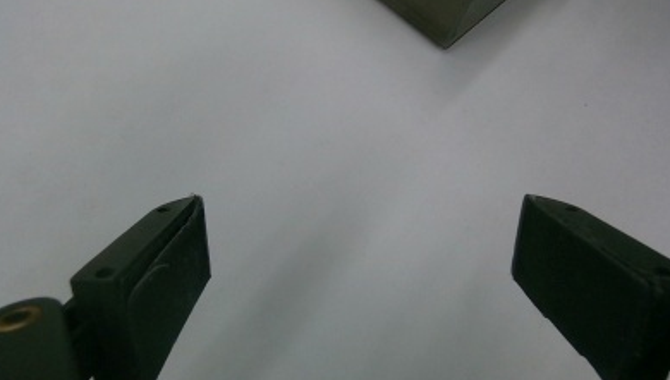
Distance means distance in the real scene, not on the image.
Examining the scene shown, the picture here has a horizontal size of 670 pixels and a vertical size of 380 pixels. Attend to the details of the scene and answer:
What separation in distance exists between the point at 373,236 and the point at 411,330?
0.044 meters

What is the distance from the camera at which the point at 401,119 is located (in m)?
0.202

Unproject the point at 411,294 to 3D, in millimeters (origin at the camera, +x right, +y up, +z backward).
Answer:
(34, -47, -167)

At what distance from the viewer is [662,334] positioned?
65 mm

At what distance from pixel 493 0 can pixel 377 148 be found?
0.123m

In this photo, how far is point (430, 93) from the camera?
21.1 cm

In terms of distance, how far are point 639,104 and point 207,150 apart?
252 mm

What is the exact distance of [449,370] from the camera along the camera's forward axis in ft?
0.515

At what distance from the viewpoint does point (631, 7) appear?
258mm

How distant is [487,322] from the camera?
16.7cm

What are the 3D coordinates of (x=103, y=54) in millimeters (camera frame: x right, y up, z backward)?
(-124, 73, -195)

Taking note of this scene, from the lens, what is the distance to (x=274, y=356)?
15.1cm

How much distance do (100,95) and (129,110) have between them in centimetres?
1.8

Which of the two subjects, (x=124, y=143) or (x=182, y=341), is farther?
(x=124, y=143)

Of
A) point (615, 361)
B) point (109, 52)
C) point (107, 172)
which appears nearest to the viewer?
point (615, 361)

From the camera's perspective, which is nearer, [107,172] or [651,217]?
[107,172]

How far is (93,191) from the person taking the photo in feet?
0.548

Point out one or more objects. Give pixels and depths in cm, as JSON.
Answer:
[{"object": "box", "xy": [442, 6], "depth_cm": 20.1}]
